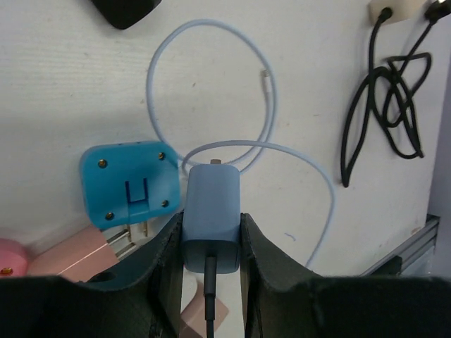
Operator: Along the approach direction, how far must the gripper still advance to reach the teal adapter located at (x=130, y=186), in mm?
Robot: About 35 mm
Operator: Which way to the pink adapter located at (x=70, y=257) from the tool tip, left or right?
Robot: Left
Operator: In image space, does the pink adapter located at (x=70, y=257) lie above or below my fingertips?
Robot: Below
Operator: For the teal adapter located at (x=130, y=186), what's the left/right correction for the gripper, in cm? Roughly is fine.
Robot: Left 6 cm
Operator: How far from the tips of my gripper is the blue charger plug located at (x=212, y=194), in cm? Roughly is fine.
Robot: About 2 cm
